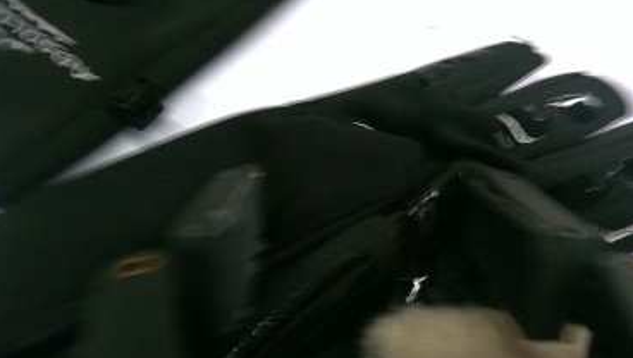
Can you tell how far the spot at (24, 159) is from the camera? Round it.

About 4 inches

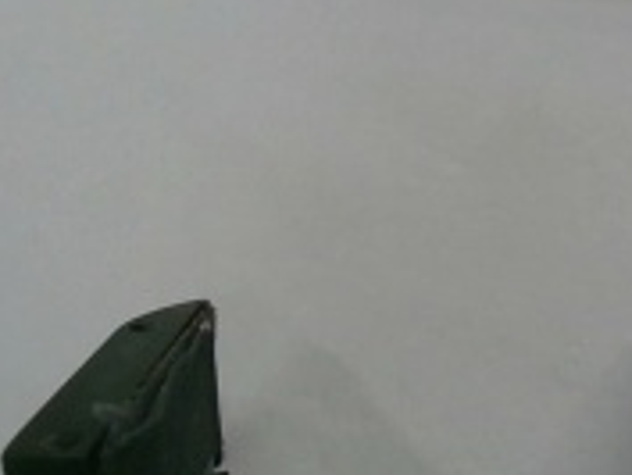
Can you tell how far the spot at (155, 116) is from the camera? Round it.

About 6 inches

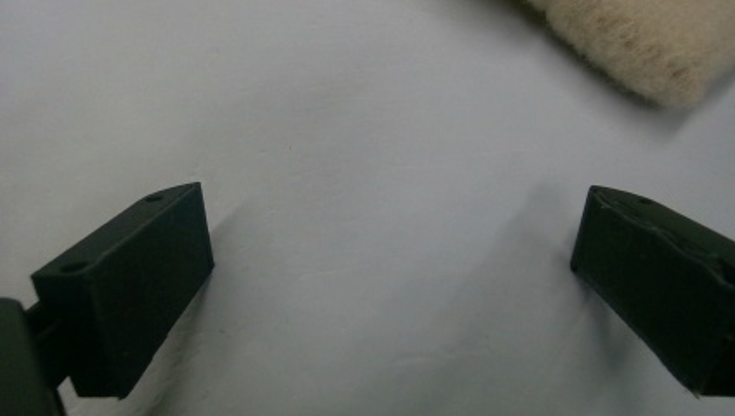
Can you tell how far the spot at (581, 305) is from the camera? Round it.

About 4 inches

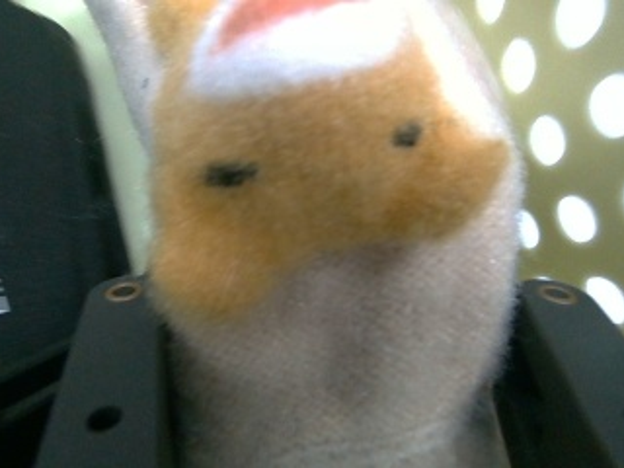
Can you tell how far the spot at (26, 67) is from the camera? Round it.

About 4 inches

